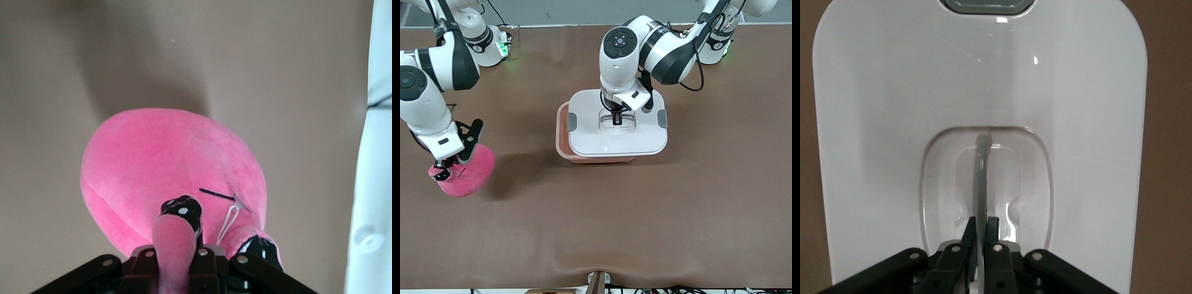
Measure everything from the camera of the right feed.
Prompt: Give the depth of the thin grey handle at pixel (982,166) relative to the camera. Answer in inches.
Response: Approximately 5.9 inches

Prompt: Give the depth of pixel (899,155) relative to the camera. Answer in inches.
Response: Approximately 6.3 inches

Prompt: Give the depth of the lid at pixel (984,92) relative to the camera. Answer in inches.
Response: Approximately 6.1 inches

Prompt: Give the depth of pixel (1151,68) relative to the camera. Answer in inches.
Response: Approximately 7.8 inches

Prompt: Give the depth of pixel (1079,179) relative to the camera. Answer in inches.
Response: Approximately 6.5 inches

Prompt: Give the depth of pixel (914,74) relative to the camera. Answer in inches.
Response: Approximately 6.0 inches

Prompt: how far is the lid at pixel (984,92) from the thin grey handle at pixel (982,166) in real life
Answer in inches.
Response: Approximately 1.9 inches

